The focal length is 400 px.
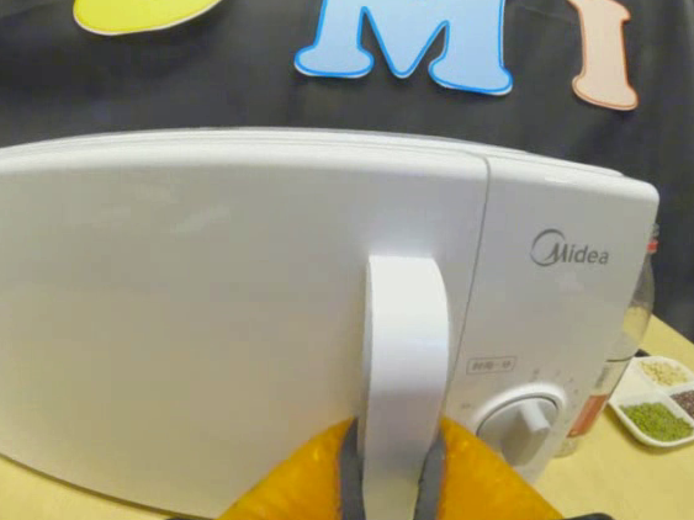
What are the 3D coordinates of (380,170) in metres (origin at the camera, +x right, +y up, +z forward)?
(0.009, 0.029, 0.110)

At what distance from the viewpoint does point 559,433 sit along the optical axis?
0.153m

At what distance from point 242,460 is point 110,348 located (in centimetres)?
8.3

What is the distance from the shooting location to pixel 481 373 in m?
0.136

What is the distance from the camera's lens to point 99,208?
113mm

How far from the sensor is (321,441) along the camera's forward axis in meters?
0.122

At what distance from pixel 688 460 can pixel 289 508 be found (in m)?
0.390

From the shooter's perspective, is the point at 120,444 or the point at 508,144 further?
the point at 508,144

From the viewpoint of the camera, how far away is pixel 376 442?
0.364 feet

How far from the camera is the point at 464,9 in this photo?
536 mm

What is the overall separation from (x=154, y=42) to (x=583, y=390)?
28.37 inches

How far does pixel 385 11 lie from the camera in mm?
531

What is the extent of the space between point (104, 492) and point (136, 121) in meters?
0.582

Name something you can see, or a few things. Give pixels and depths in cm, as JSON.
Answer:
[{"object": "microwave handle", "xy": [407, 362], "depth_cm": 10.1}]

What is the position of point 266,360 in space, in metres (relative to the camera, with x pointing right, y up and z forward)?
(-0.029, -0.040, 0.134)

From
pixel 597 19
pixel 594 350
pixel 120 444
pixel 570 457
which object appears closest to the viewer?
pixel 594 350

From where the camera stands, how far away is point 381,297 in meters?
0.107

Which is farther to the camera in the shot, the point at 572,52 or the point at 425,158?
the point at 572,52
